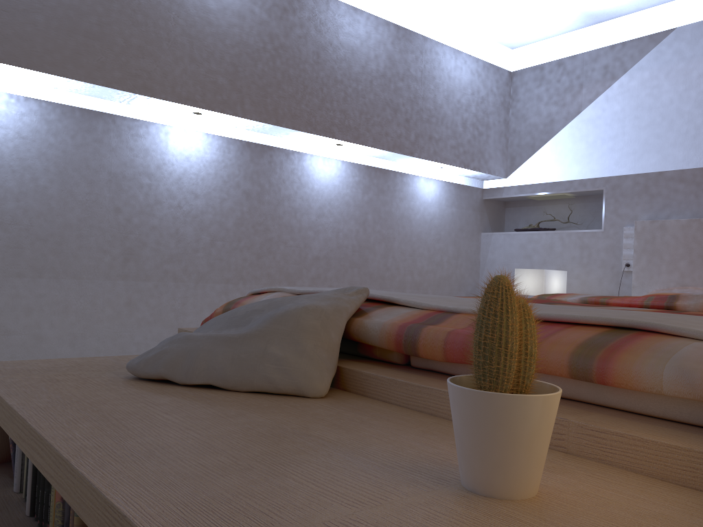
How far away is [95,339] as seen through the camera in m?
3.00

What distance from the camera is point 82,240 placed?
295cm

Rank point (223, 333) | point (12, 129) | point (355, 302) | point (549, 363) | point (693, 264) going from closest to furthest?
point (549, 363) → point (223, 333) → point (355, 302) → point (12, 129) → point (693, 264)

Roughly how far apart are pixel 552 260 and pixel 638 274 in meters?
0.68

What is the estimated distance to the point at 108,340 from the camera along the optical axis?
3036 mm

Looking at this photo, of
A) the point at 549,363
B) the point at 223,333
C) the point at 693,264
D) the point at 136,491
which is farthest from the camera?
the point at 693,264

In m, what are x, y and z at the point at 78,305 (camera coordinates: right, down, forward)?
(-1.32, 0.20, 2.94)

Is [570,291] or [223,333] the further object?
[570,291]

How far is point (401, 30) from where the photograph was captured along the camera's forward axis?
13.1 feet

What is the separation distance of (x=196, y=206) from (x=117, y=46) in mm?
890

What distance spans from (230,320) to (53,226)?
5.86 feet

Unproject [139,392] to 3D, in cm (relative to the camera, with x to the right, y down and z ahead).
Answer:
(-43, 27, 125)

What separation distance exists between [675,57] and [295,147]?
2.43 meters

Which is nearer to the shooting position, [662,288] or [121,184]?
[121,184]

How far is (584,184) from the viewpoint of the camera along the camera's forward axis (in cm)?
422

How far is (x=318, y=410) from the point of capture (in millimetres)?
1164

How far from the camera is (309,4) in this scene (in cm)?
351

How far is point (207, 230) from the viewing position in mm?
3367

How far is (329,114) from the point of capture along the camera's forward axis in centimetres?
362

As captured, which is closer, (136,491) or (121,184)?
(136,491)

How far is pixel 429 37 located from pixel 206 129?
68.6 inches

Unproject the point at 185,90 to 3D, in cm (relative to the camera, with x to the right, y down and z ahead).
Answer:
(-83, -86, 304)

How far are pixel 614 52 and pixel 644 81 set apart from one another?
320mm
